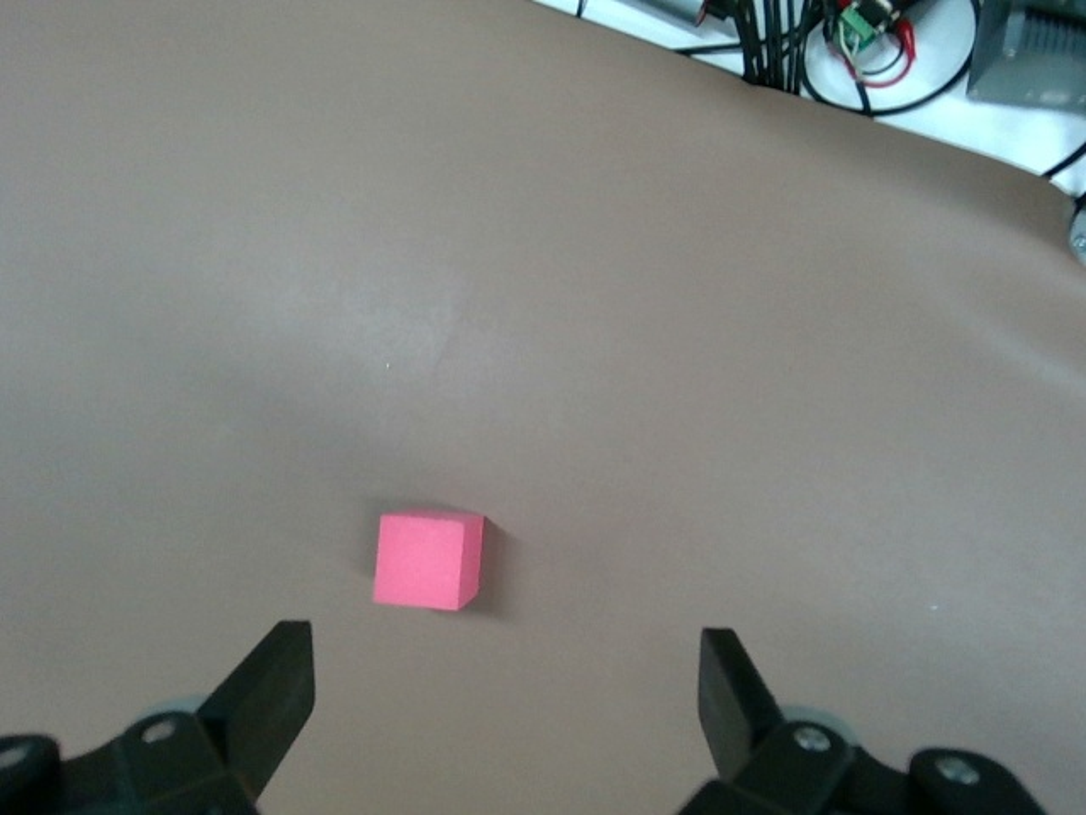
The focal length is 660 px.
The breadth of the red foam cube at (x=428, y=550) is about 2.8 inches.
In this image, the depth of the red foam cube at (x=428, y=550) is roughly 17.4 inches.
